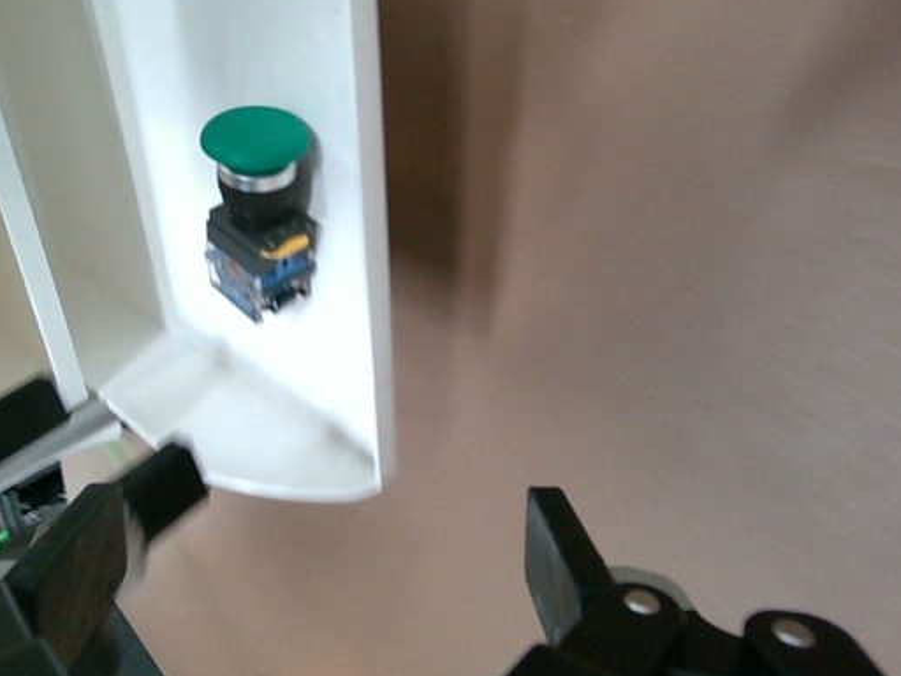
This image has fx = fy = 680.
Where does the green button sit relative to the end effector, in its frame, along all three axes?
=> It needs 3.1 cm to the left, 9.9 cm up and 8.2 cm forward.
